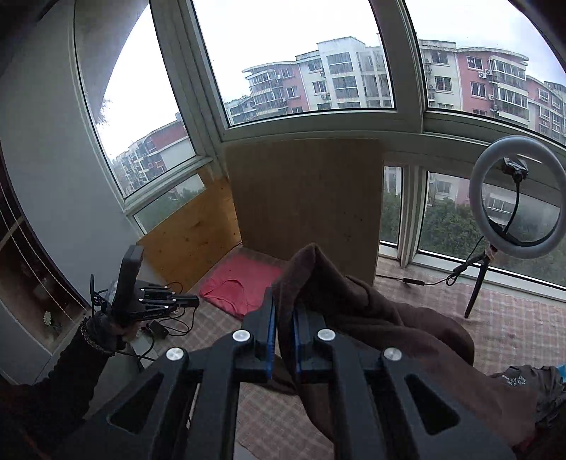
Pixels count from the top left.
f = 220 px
[request] Range to the spot at (x=374, y=227)? Tell me briefly.
[reply] Looks like 0.542 m.
[request] The spot at (x=379, y=64) — depth? Tell me briefly.
[reply] Somewhere near 0.333 m.
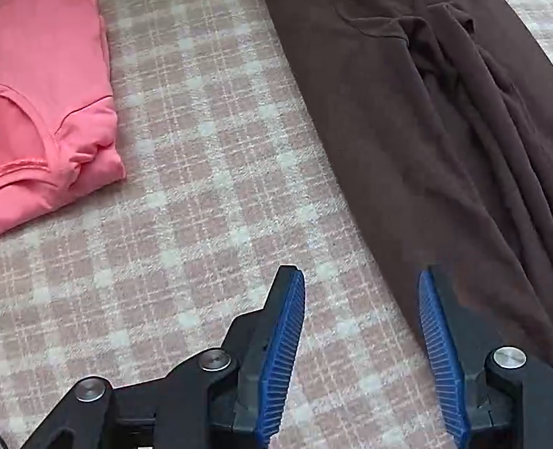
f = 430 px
[request] Range to the spot at (x=79, y=145)? Tell me briefly.
[reply] Looks like 0.256 m.
[request] The spot at (x=318, y=292) — depth? Tell me briefly.
[reply] Somewhere near 0.273 m.
